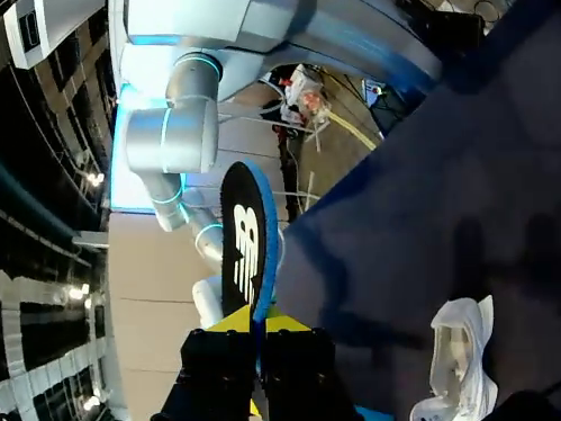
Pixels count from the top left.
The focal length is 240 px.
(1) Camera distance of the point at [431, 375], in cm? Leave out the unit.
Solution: 23.3
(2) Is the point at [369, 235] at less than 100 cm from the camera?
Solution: Yes.
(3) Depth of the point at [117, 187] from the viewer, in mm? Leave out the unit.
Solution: 1582
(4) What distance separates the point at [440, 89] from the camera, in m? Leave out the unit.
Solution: 0.355
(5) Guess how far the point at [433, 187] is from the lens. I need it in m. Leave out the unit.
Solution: 0.391
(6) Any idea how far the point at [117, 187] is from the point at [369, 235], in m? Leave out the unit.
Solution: 1.853
